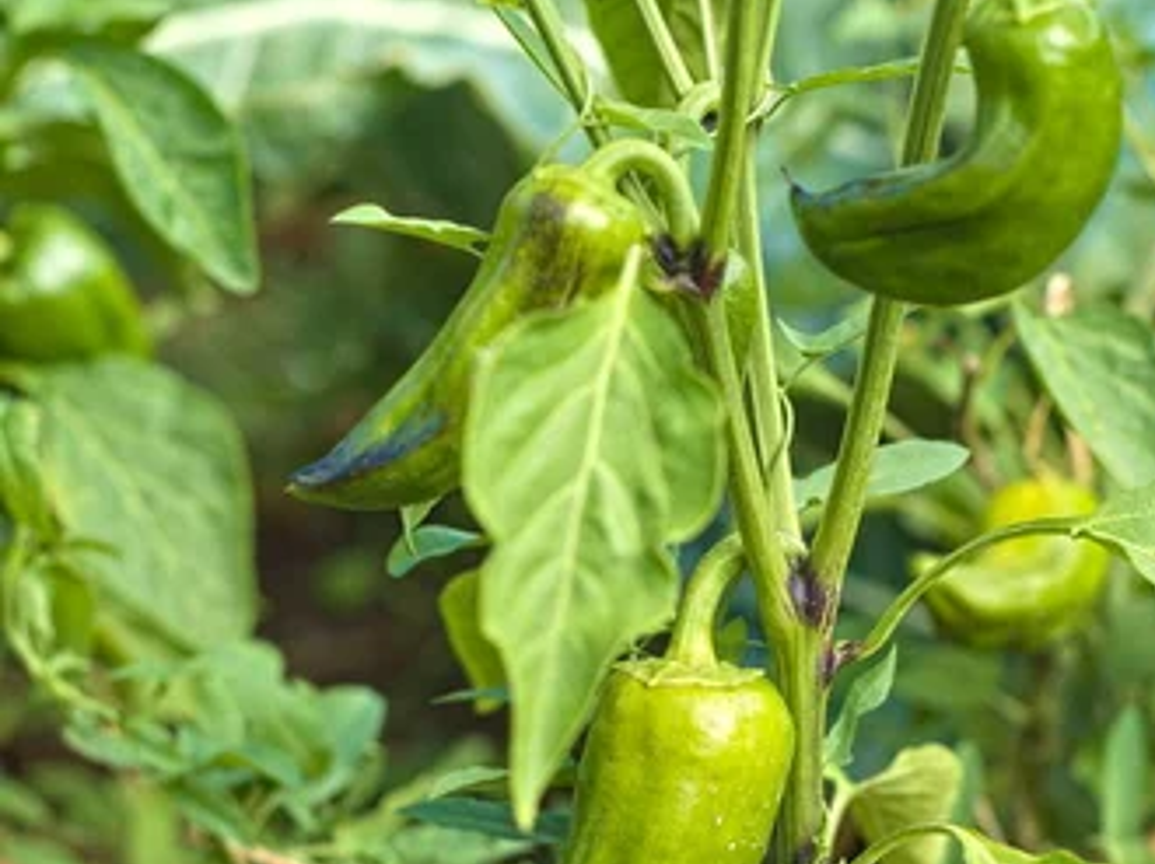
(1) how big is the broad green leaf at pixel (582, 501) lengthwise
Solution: 0.104 m
